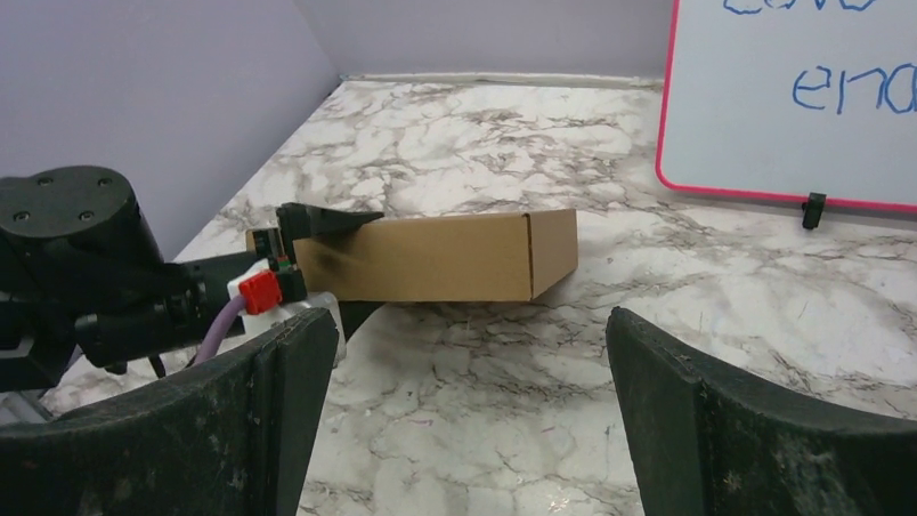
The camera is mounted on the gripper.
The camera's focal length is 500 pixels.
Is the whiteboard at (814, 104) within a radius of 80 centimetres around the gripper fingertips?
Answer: Yes.
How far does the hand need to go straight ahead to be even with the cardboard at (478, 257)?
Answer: 144 millimetres.
